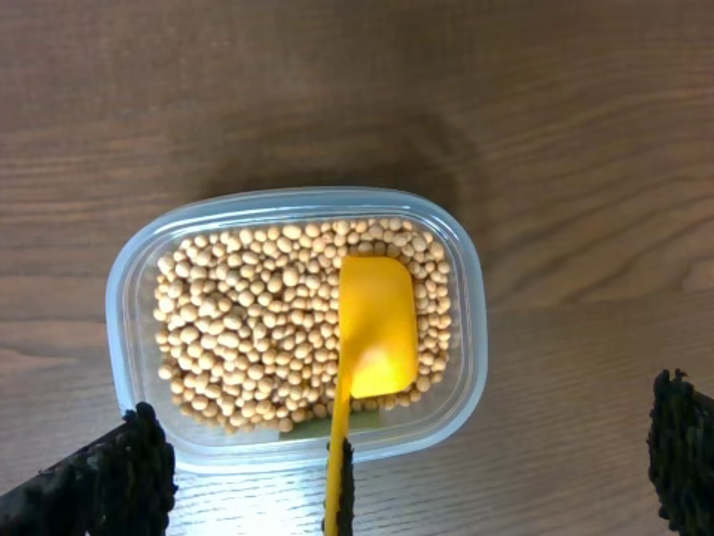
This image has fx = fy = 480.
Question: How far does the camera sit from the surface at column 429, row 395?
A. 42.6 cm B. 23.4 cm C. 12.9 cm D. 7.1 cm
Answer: B

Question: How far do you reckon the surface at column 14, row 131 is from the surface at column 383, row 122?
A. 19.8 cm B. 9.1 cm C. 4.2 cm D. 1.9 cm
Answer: A

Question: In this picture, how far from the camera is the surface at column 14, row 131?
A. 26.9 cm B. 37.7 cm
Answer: A

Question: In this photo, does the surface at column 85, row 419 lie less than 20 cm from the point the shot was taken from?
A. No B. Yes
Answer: A

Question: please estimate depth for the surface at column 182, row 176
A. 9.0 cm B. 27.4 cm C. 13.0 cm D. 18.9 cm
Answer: B

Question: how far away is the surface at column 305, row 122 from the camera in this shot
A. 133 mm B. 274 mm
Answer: B

